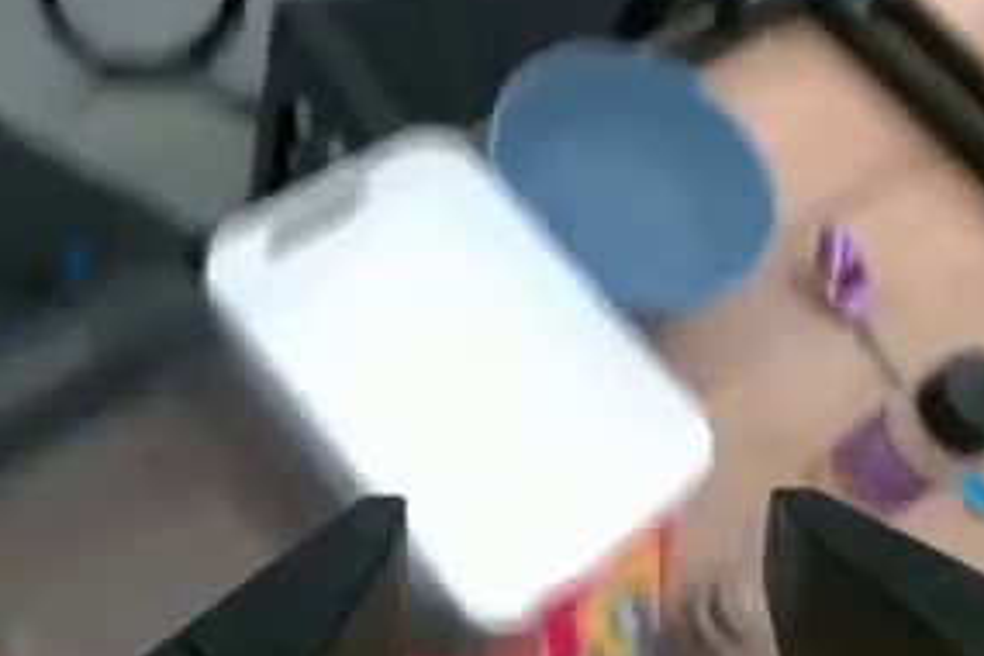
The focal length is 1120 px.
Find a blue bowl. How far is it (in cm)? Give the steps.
Position in the image: (623, 153)
Edges: (539, 56), (739, 285)
Span in pixels = √((739 − 539)² + (285 − 56)²) = 304 px
Physical span ≈ 15.1 cm
Depth = focal length × physical span ÷ span in pixels = 1120 × 15.1 ÷ 304 = 55.6 cm
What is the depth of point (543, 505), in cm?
43.9
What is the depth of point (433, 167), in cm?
50.5
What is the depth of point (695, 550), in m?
0.531
